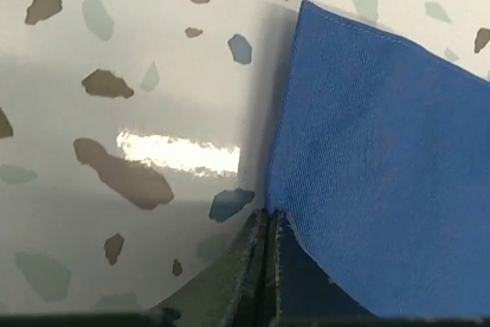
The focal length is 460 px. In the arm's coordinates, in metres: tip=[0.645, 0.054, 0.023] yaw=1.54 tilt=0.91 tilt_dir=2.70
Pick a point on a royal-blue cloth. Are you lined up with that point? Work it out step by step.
Royal-blue cloth: at (449, 193)
Spot straight below the gripper: (264, 211)
Error right in the picture ≈ 0.078 m
Error up in the picture ≈ 0.001 m
Picture right, in the arm's axes = (cos(yaw), sin(yaw)) = (cos(1.54), sin(1.54)) = (0.031, 1.000)
Picture up, in the arm's axes = (-sin(yaw), cos(yaw)) = (-1.000, 0.031)
Move = error right · picture right + error up · picture up = 0.078 · (0.031, 1.000) + 0.001 · (-1.000, 0.031) = (0.001, 0.078) m
New position = tip + move = (0.645, 0.054) + (0.001, 0.078) = (0.646, 0.132) m
Distance to move = √(0.001² + 0.078²) = 0.078 m
Lined up (within 0.02 m)? 0.078 ≥ 0.02, so no
